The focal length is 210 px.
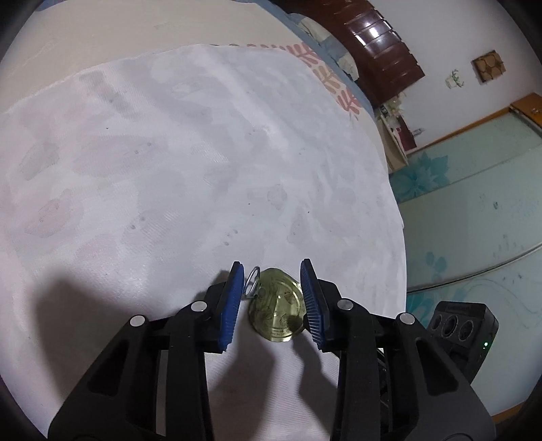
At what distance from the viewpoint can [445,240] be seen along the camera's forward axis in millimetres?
907

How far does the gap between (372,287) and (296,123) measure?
22.8 cm

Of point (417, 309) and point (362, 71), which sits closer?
point (417, 309)

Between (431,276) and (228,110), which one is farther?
(431,276)

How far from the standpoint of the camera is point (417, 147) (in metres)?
1.659

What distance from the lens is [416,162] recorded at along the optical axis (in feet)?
5.195

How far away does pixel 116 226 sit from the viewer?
0.081 m

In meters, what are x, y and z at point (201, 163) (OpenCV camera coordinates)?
(-0.046, -0.037, 0.129)

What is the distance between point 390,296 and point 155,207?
310 mm

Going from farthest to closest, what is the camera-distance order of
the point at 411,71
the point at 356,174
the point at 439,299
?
the point at 411,71 → the point at 439,299 → the point at 356,174

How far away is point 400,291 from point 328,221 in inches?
8.38

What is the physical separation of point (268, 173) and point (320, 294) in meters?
0.111

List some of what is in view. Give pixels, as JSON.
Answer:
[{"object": "dark wooden headboard", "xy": [376, 43]}, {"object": "gold can lid", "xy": [274, 304]}]

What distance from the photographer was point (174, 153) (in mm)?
118

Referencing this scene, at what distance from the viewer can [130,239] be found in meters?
0.084

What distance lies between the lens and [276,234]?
15.2 cm

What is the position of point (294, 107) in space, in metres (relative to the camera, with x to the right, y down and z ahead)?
(0.034, -0.166, 0.276)

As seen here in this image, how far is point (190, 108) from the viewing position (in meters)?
0.138
